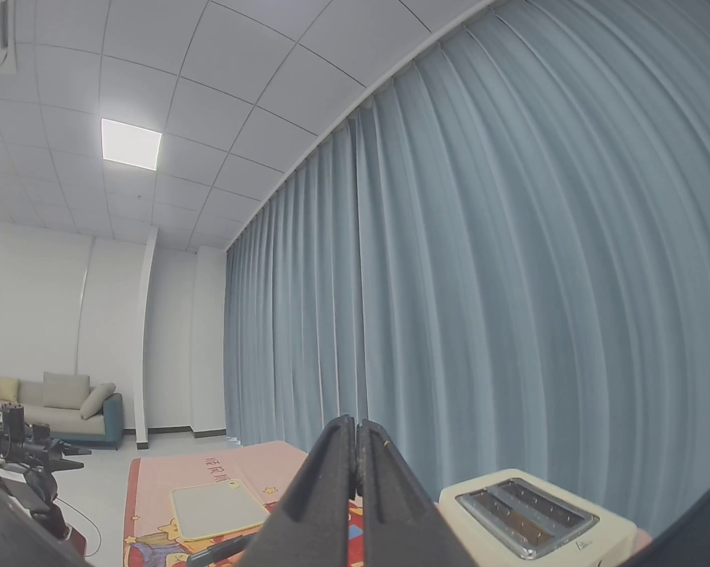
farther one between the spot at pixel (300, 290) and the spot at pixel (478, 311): the spot at pixel (300, 290)
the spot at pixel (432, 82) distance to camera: 127 cm
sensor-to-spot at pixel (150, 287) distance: 338 cm
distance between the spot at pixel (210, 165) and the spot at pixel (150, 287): 237 cm
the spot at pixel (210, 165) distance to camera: 224 cm
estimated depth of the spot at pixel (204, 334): 350 cm
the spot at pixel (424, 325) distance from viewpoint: 118 cm
